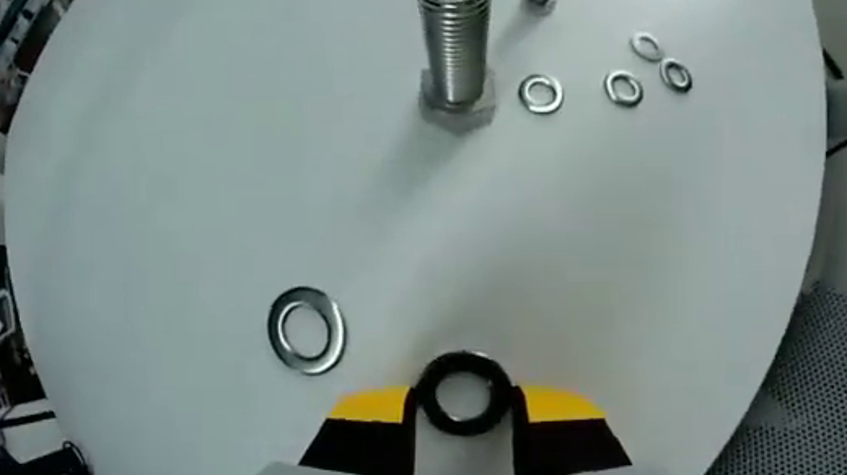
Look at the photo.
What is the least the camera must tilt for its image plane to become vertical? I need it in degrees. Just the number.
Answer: 81
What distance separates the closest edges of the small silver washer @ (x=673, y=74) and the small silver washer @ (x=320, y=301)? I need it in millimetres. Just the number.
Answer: 183
